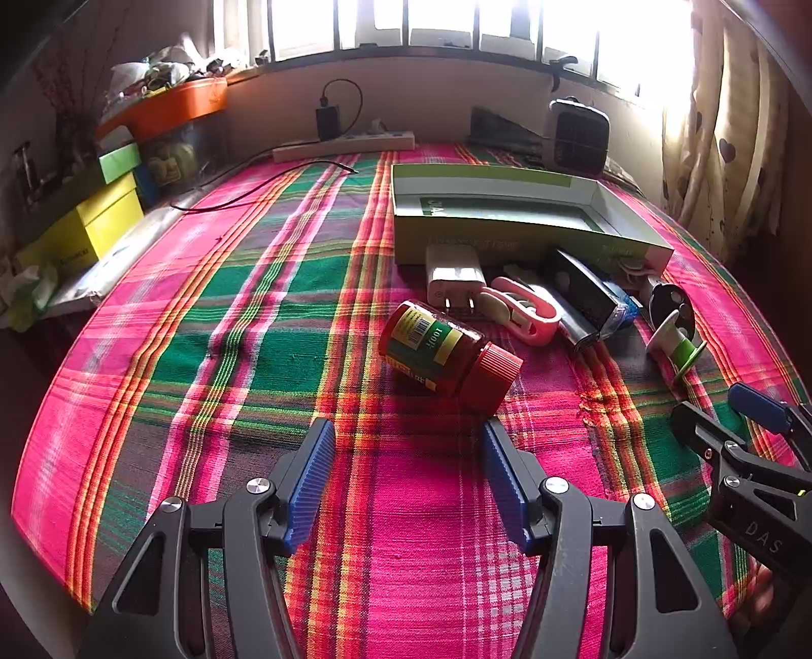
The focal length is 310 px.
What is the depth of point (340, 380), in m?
0.145
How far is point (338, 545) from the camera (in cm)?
9.4
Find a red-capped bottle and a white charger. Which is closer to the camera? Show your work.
Red-capped bottle: pixel (438, 351), depth ≈ 12.1 cm
White charger: pixel (455, 278), depth ≈ 16.8 cm
Comparison: 12.1 < 16.8
Closer: red-capped bottle
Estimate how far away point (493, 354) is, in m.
0.119
